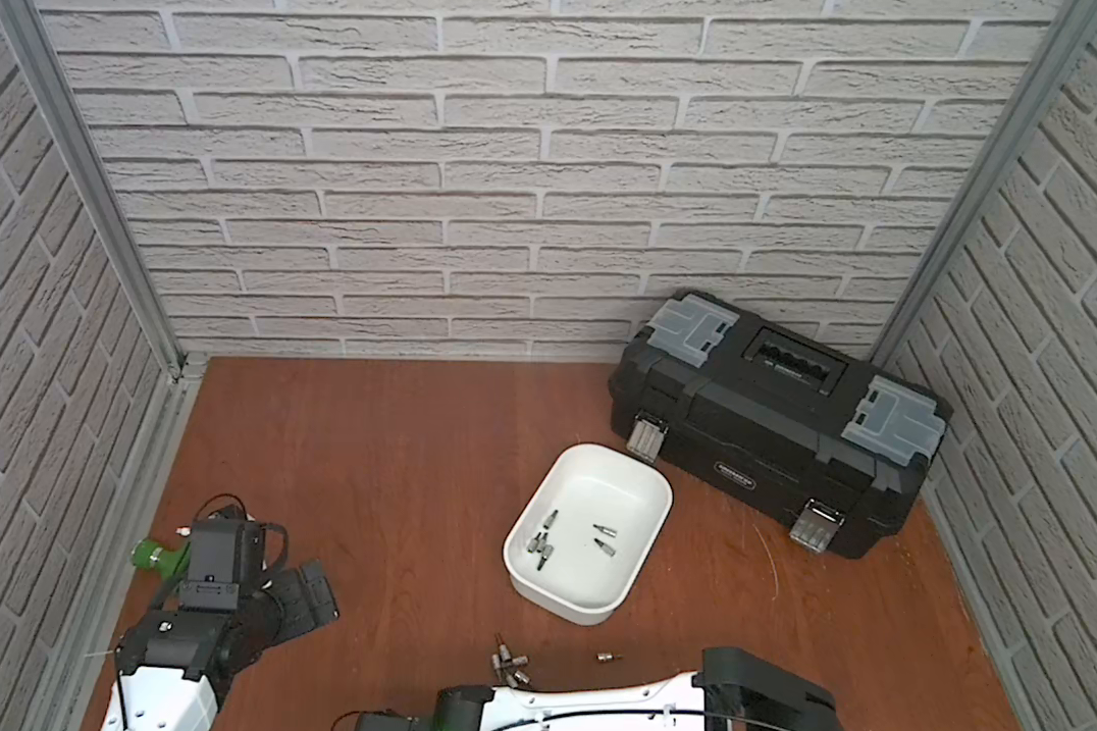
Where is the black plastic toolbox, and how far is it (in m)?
(710, 387), 0.961 m
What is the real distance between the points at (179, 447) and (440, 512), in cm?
41.3
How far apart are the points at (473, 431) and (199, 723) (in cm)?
65.7
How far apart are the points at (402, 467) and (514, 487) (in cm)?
17.0
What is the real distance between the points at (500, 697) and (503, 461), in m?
0.547
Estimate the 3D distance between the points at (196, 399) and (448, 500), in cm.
45.0
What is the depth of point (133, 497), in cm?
111.3
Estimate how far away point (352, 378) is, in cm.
121.3
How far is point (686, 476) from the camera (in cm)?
108.5
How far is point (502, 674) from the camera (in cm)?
89.2
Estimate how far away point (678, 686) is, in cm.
50.5
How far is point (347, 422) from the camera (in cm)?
114.1
